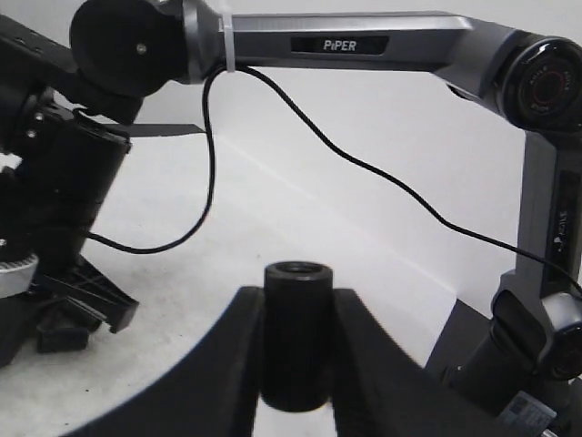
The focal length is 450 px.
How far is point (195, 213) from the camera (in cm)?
64.6
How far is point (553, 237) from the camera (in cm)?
39.7
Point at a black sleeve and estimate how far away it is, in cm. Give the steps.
Pixel: (298, 364)
Opposite edges: (295, 412), (300, 261)
Apparent size = √((300 − 295)² + (412 − 261)²) = 151 px
Physical size ≈ 3.5 cm
Distance = focal length × physical size ÷ apparent size = 450 × 3.5 ÷ 151 = 10.4 cm
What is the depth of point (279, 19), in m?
0.320
